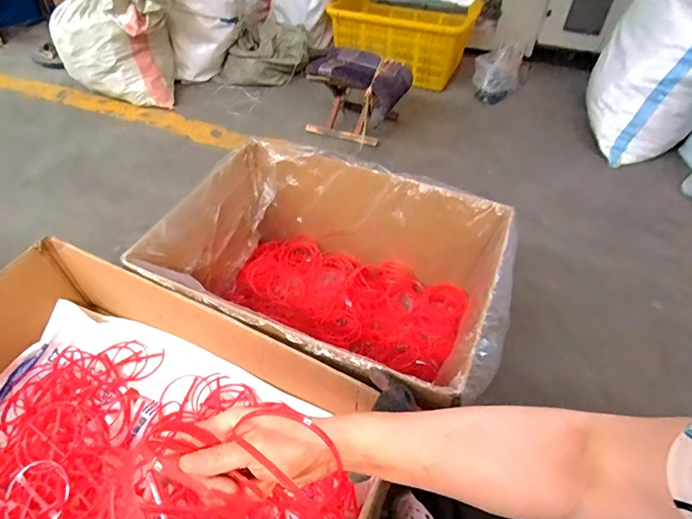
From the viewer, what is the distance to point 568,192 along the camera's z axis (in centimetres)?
137.7

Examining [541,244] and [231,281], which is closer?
[231,281]

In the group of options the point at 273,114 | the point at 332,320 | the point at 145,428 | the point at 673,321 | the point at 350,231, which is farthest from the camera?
the point at 273,114

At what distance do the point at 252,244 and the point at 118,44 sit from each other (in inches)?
43.30

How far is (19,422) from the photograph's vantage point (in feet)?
2.125

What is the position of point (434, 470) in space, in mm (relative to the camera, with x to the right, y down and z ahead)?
(69, 165, 343)

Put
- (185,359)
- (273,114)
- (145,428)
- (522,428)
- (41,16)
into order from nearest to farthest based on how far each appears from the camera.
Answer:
(522,428)
(145,428)
(185,359)
(273,114)
(41,16)

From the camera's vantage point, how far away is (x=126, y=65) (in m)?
1.584

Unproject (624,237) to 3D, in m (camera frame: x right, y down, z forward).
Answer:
(0.817, -0.064, 1.321)

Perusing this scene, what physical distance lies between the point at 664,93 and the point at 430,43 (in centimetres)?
83.2

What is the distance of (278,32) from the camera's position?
182.1 centimetres

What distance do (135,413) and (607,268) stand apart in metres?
1.224

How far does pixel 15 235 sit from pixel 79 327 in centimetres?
59.2

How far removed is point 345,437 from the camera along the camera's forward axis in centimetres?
33.8

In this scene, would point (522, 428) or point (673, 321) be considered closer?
point (522, 428)

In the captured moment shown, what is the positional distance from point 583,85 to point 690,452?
201.0cm

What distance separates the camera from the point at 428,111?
162.6 centimetres

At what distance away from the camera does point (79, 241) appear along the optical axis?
114.3 cm

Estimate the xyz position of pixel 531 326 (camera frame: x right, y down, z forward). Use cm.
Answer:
(43.3, 15.7, 104.1)

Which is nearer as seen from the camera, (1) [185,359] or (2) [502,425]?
(2) [502,425]

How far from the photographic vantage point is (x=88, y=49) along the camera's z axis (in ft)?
5.014

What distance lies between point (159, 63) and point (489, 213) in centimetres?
148.7

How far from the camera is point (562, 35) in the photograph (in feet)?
6.239
